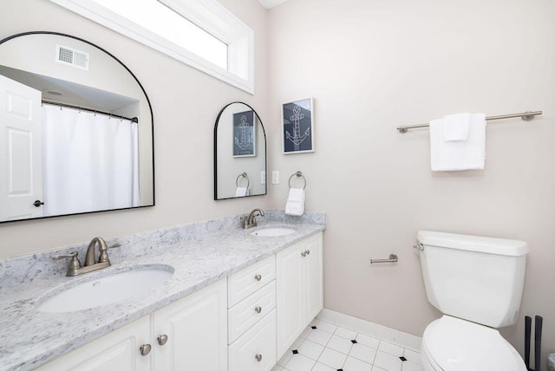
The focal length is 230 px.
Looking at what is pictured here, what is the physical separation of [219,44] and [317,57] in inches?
32.9

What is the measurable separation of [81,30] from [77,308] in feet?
3.82

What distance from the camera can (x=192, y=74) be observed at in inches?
58.7

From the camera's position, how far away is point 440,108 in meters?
1.49

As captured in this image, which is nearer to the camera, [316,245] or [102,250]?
[102,250]

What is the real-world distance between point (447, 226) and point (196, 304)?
1526mm

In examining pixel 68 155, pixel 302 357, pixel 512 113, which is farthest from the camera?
pixel 302 357

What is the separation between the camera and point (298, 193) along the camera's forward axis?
6.39 ft

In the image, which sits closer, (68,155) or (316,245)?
(68,155)

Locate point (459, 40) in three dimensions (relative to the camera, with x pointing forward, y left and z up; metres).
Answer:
(1.43, -1.13, 0.90)

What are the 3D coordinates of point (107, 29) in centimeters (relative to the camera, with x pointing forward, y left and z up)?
(111, 82, 75)

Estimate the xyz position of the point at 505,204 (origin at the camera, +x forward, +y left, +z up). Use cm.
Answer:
(133, -131, -11)

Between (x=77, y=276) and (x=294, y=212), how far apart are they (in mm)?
1375

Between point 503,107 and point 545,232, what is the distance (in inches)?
28.6

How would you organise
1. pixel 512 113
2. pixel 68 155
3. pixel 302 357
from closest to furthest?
pixel 68 155 < pixel 512 113 < pixel 302 357

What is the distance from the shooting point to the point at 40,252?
0.90 meters

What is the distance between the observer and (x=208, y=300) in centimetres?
93

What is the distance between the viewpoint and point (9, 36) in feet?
2.78

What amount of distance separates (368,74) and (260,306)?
5.69 feet

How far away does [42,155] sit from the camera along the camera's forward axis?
911 mm

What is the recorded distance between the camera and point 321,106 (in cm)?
191

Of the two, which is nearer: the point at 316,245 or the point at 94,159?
the point at 94,159

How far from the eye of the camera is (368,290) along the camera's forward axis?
1.76 meters
